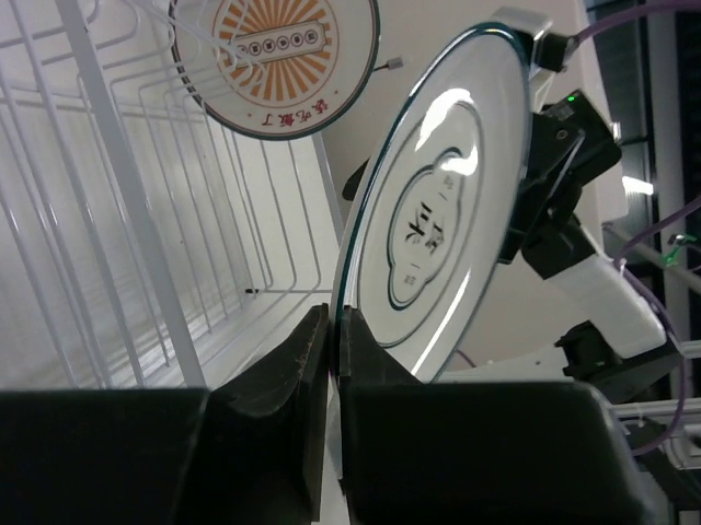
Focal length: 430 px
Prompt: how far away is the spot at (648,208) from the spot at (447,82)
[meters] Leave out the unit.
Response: 4.15

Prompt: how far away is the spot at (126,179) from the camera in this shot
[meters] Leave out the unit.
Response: 0.18

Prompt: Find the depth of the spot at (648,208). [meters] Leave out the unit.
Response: 3.51

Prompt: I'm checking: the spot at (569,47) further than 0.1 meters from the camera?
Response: Yep.

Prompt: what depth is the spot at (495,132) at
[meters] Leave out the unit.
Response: 0.19

